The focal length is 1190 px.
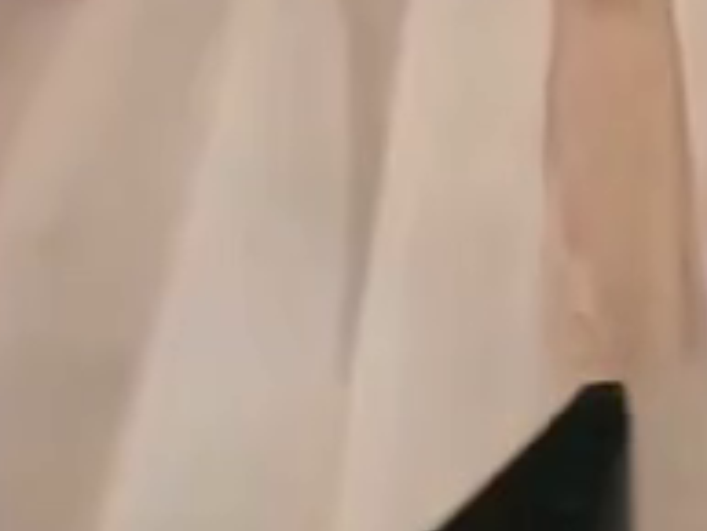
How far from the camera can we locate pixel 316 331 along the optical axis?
28.7cm

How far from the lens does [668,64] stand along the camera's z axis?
1.156 ft

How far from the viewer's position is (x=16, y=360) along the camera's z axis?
0.282 metres

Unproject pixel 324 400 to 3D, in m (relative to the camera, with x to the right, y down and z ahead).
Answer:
(-0.005, 0.030, 0.275)

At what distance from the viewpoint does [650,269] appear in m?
0.301

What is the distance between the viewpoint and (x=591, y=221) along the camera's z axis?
31.1cm

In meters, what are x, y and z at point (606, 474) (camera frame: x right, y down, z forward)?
(0.018, 0.015, 0.083)

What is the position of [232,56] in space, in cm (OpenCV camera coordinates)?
(-3.1, -5.8, 34.8)

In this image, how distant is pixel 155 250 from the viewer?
30.2 centimetres

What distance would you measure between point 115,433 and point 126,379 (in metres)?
0.014

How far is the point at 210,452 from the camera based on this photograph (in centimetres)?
26.7

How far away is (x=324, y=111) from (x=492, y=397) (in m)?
0.102

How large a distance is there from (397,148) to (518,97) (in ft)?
0.136

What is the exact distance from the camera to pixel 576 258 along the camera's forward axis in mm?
302

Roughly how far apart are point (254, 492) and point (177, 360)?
0.038m

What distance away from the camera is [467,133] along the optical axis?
1.086 feet
